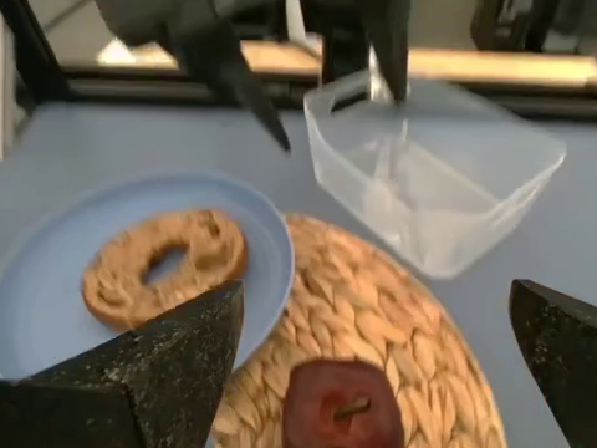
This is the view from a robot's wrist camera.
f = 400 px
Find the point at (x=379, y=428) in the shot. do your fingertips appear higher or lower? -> Higher
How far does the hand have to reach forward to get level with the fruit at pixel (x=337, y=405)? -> Approximately 4.3 cm
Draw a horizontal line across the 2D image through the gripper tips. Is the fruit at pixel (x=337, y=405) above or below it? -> Below
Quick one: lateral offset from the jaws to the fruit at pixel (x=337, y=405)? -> Left: 1.0 cm
